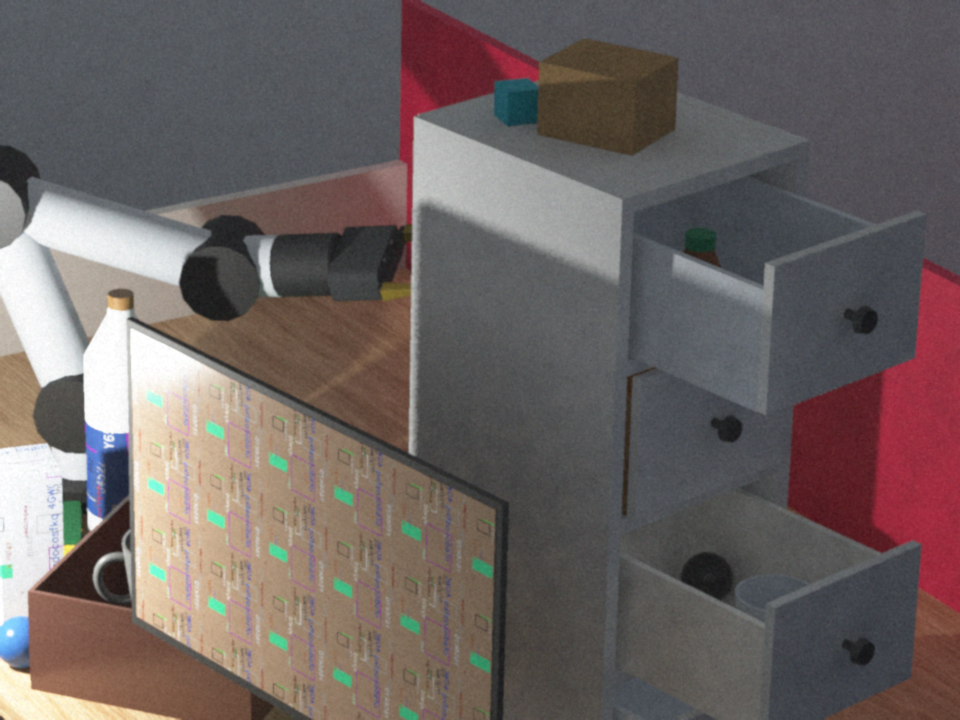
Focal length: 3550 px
[request] What's the z-distance of the ball @ (15, 642) from the camera? Give it in centimetres. Just the number.
[reply] 387
[request] Could you tell me how far apart the box @ (607, 96) and the cube @ (516, 101) really are? Give it in centimetres. Just the number.
[reply] 11
[request] distance from the surface at (58, 177) to the ball @ (15, 642)? Give it in centimetres. Just the number.
[reply] 346
[request] distance from camera to the cube @ (516, 101)? Give it in centimetres. Just the number.
[reply] 349
[request] What's the camera depth reading for the box @ (607, 96)? Give it in centimetres. Just the number.
[reply] 342
